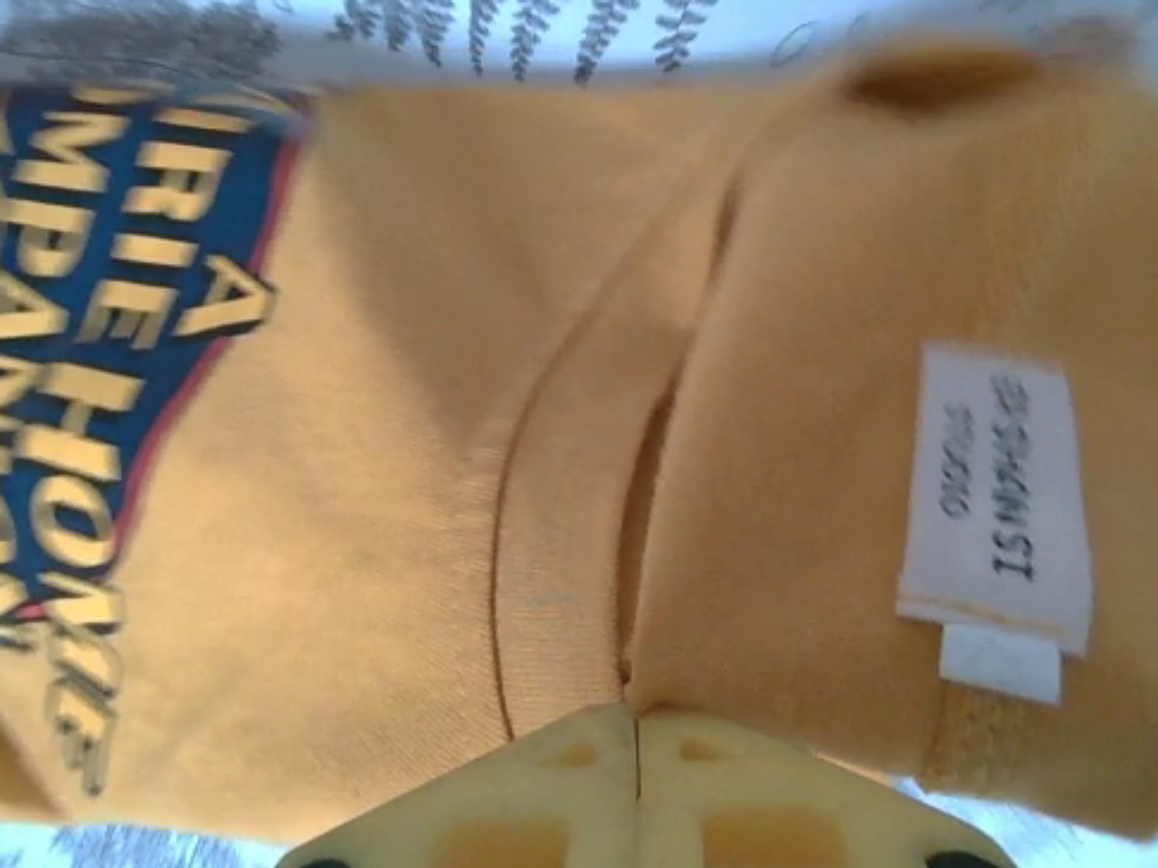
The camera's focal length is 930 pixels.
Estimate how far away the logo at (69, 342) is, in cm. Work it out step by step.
Physical span ~ 12.6 cm
Edge pixels: (2, 653), (124, 89)
Span in pixels = sqrt((124 - 2)**2 + (653 - 89)**2) = 577 px
Distance = focal length * physical span / span in pixels = 930 * 12.6 / 577 = 20.3 cm
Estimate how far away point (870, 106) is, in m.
0.172
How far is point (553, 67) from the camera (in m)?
0.221
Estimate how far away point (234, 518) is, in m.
0.168
